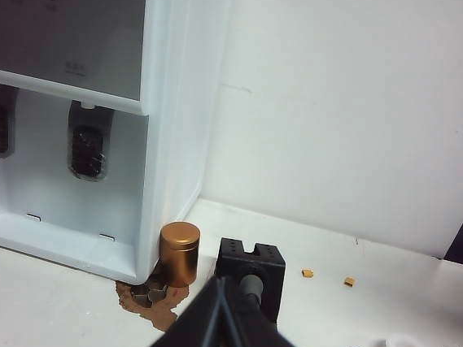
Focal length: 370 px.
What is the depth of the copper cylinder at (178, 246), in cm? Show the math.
Physical size ≈ 7.6 cm
Opposite edges: (175, 286), (181, 222)
Apparent size = √((181 - 175)² + (286 - 222)²) = 64 px
Distance = focal length × physical size / apparent size = 370 × 7.6 / 64 = 43.9 cm
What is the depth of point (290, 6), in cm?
49.8
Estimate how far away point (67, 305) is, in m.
0.390
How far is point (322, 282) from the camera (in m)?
0.493
